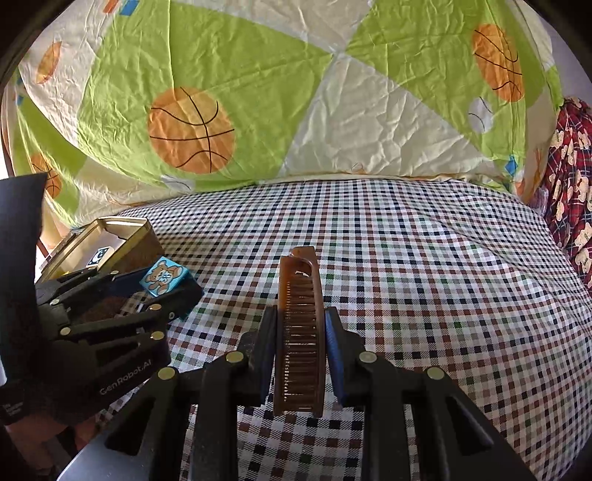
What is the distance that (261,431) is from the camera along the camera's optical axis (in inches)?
4.12

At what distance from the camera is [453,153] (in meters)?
0.285

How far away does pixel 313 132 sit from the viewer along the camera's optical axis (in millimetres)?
294

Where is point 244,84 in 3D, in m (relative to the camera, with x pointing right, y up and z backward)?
(-0.075, 0.237, -0.246)

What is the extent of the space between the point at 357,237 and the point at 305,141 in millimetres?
167

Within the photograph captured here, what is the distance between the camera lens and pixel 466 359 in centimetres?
11.7

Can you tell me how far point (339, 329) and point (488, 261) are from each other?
8.05 inches

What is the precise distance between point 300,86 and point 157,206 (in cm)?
34.1

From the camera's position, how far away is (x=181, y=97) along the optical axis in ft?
0.816

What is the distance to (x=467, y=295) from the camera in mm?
159

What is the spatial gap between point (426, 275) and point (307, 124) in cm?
25.1

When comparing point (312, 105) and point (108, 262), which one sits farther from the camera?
point (312, 105)

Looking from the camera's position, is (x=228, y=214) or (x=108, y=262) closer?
(x=108, y=262)

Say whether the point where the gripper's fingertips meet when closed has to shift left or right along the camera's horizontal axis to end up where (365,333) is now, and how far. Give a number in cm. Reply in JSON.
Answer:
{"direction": "right", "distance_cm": 4.7}

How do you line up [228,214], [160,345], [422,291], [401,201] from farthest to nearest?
[228,214] → [401,201] → [422,291] → [160,345]

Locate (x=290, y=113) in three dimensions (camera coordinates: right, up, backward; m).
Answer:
(-0.011, 0.199, -0.275)

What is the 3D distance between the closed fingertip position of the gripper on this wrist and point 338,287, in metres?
0.068

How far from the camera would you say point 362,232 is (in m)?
0.245

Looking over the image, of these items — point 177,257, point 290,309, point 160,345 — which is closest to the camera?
point 160,345

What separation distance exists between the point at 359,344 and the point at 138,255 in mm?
248

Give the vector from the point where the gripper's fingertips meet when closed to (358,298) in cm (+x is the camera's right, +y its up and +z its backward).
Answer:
(4.7, 0.1, -4.8)

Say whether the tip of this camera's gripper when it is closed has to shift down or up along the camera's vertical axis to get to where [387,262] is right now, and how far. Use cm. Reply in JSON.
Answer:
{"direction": "up", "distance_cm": 2.9}

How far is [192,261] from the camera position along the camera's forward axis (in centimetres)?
24.1

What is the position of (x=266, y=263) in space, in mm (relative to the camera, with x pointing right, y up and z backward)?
(-32, -9, -223)

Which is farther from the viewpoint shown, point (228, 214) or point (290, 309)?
point (228, 214)

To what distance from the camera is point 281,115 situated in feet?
0.910

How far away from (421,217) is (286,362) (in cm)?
23.7
